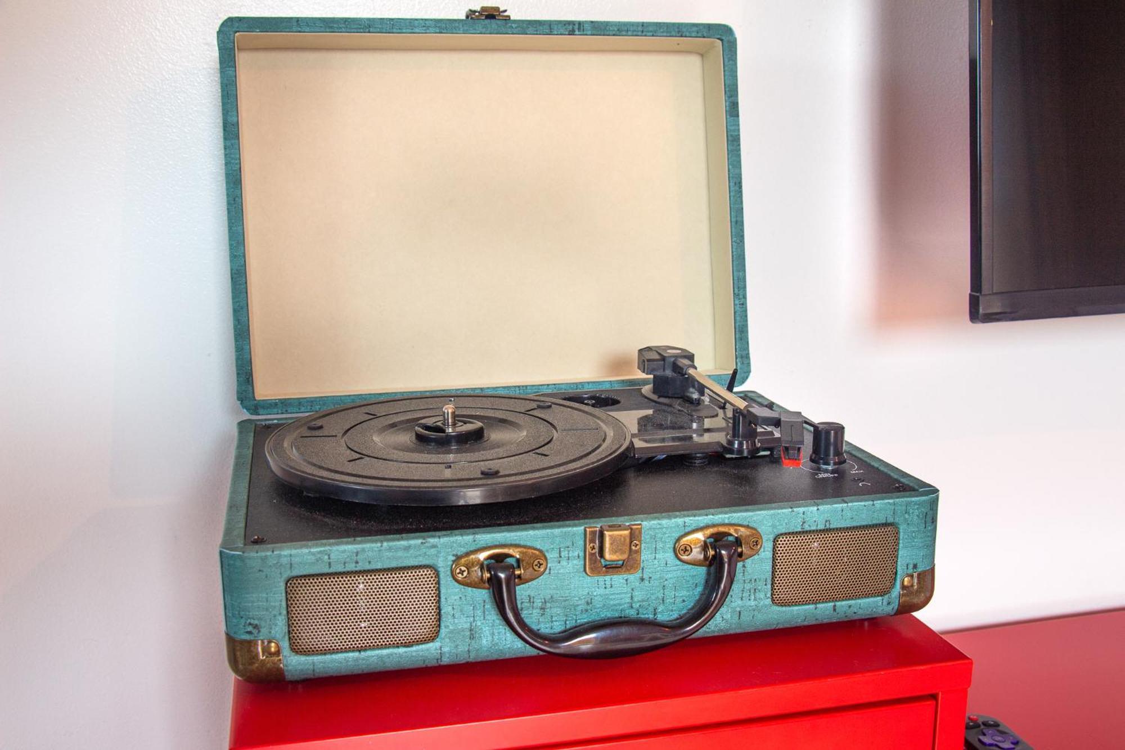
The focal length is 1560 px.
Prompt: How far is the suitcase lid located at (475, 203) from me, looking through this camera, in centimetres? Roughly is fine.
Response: about 99 centimetres

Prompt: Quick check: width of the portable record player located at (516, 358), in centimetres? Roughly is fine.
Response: about 38 centimetres

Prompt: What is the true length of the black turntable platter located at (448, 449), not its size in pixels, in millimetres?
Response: about 189 millimetres

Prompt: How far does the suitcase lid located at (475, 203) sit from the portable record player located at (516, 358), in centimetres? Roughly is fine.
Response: about 10 centimetres

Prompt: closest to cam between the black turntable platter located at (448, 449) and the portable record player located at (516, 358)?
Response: the black turntable platter

